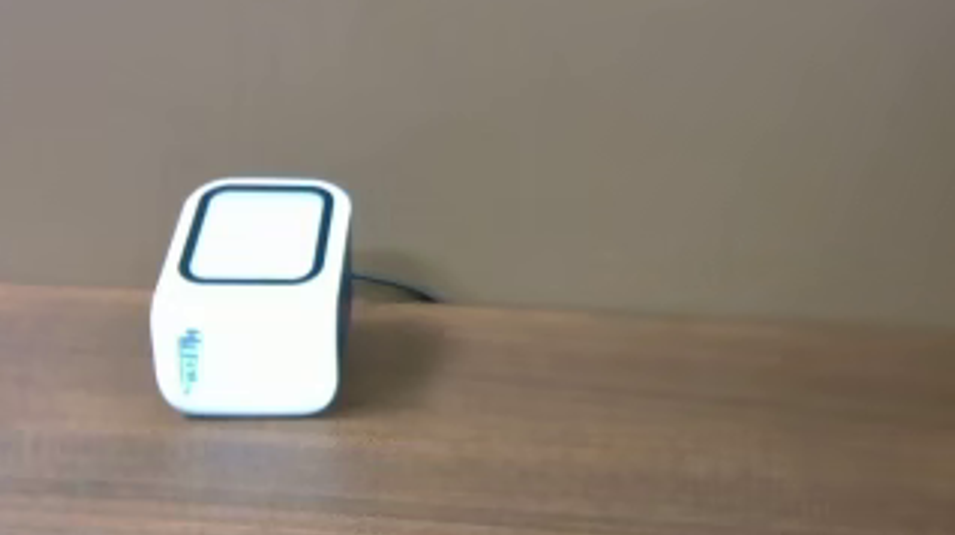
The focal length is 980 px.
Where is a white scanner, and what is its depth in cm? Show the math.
Location: (250, 290)
Edges: (154, 294), (347, 299)
Size in the image = √((347 - 154)² + (299 - 294)²) = 193 px
True size ≈ 9.3 cm
Distance from the camera = focal length × true size / size in the image = 980 × 9.3 / 193 = 47.2 cm
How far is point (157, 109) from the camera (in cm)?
58.4
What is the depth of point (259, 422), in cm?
49.0
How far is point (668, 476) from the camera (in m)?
0.463
